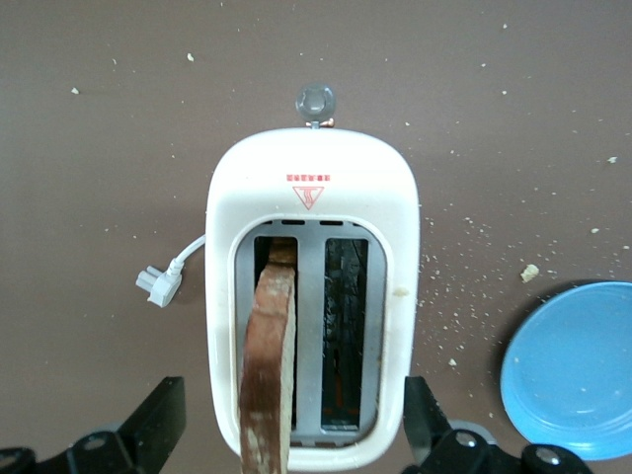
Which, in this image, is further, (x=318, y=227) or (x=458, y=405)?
(x=458, y=405)

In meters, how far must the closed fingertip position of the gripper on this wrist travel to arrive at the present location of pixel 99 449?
0.08

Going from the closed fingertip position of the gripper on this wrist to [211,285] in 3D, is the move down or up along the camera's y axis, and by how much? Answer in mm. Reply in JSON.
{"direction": "up", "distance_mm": 36}

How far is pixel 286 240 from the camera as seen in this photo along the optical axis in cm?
22.8

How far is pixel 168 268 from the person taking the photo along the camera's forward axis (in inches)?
14.86

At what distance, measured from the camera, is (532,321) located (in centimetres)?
37.9

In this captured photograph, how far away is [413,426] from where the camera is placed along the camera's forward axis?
0.13 m

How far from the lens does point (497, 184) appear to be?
37.0 cm

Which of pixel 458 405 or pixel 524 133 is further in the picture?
pixel 458 405

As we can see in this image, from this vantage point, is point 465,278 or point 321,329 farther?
point 465,278

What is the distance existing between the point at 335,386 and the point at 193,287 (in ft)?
0.68

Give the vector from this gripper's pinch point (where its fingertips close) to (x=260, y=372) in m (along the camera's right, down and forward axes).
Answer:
(-0.015, -0.005, 0.001)

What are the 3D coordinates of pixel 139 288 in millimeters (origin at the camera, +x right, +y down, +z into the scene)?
(-187, 49, 396)

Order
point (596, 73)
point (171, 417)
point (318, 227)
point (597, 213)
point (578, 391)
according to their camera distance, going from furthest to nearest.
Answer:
point (578, 391) > point (597, 213) > point (596, 73) > point (318, 227) > point (171, 417)

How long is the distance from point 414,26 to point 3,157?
0.41 metres

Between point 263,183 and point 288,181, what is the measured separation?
0.046ft

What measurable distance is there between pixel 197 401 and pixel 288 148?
333 millimetres

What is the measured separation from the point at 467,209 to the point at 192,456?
409 mm

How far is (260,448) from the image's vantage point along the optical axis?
6.58 inches

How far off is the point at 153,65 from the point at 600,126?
423 mm

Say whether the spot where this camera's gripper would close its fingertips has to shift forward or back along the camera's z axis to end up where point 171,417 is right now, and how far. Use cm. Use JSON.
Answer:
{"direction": "back", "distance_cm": 2.6}

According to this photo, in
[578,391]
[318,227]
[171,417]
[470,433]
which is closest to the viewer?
[470,433]

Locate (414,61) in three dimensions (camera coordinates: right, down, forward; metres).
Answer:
(0.087, -0.165, 0.349)

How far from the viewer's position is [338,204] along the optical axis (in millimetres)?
213

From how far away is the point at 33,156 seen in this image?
370 millimetres

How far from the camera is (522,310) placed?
39.4 centimetres

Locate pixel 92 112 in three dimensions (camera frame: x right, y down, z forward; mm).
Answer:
(-216, -123, 361)
